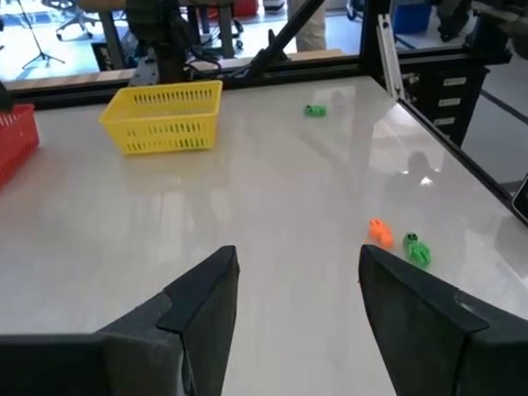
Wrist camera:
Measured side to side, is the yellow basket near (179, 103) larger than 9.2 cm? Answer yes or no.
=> Yes
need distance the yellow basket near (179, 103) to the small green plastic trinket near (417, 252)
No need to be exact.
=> It's about 39 cm.
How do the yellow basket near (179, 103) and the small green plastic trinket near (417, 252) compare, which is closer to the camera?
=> That would be the small green plastic trinket.
